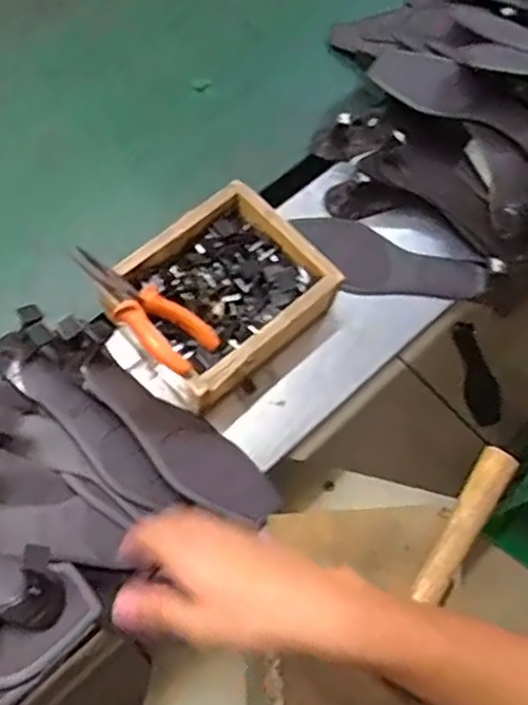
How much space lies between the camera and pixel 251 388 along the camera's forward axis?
2.190 feet

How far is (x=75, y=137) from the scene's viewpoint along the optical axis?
789 mm

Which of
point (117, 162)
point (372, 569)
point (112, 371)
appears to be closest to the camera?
point (372, 569)

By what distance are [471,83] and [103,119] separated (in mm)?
406

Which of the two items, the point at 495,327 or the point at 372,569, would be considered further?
the point at 495,327

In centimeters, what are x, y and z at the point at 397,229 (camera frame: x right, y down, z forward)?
(13.9, -13.0, 74.1)

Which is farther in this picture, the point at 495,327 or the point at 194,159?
the point at 495,327

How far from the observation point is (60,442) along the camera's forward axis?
0.588 metres

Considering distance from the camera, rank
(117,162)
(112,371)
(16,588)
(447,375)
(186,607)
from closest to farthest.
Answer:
(186,607) → (16,588) → (112,371) → (117,162) → (447,375)

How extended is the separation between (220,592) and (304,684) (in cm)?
16.3

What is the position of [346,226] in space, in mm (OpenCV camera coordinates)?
(84, -131, 726)

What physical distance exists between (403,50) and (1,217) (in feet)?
1.567

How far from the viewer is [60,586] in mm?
534

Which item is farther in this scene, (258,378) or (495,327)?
(495,327)

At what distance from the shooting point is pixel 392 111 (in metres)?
0.776

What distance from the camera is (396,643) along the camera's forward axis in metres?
0.422

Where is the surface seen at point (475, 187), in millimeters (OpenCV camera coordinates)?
(223, -177, 757)

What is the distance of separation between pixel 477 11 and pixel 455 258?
291 mm

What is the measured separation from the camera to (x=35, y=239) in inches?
30.06

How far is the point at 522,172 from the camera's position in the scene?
2.376ft

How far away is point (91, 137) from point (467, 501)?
55.6 cm

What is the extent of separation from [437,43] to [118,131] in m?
0.367

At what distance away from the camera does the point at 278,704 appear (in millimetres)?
551
